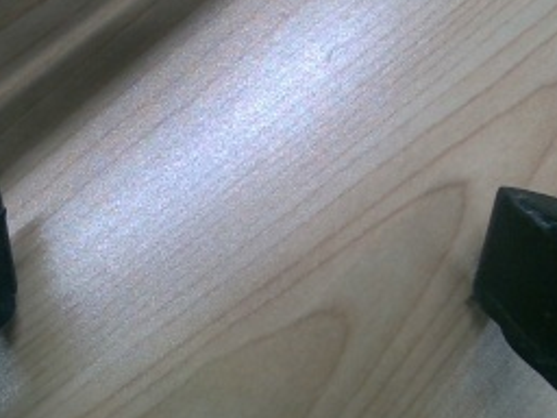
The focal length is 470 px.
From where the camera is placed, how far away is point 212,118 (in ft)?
0.350

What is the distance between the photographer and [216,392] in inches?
3.61

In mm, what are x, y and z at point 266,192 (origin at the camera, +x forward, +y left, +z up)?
(104, 3, 4)

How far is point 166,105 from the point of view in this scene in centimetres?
10.6

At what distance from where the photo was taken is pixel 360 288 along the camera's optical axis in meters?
0.102

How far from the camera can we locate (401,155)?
11.2 cm

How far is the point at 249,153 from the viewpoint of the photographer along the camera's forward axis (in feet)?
0.347

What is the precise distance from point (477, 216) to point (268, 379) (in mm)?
58

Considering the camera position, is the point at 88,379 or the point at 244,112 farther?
the point at 244,112

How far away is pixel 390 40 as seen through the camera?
0.393 ft

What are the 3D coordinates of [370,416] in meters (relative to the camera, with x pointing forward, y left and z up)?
(0.096, -0.018, -0.041)

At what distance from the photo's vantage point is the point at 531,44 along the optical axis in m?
0.126

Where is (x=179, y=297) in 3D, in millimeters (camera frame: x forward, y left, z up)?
(95, 20, -18)

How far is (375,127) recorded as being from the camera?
0.113 meters

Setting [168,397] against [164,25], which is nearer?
[168,397]

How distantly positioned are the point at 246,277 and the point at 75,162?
45 mm

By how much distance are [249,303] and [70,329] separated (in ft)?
0.119

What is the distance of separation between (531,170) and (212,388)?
87 millimetres

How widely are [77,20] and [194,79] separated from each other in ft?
0.104
